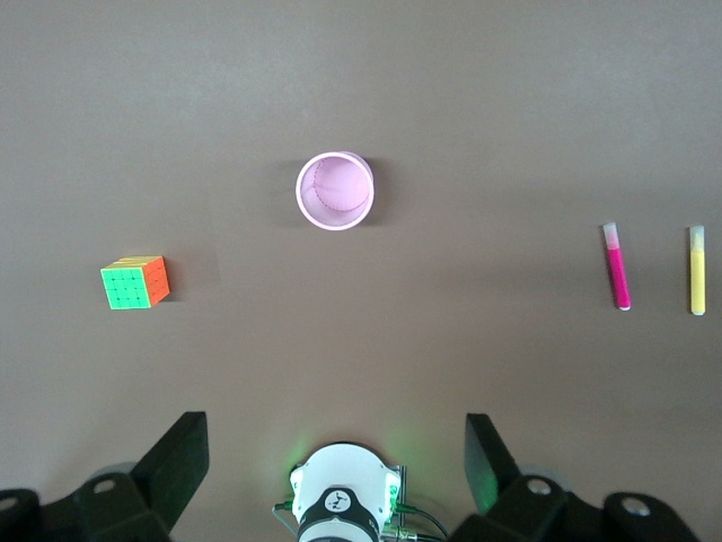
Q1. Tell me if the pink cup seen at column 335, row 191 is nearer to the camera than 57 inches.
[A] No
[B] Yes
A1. [B]

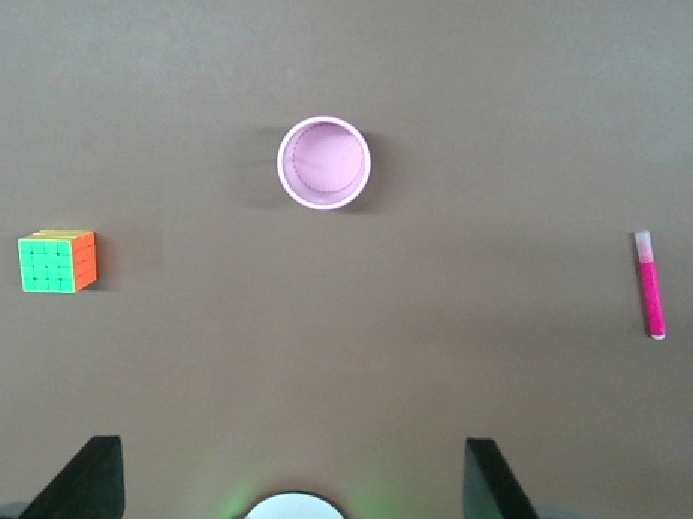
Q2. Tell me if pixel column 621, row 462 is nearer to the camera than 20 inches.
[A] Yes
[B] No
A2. [B]

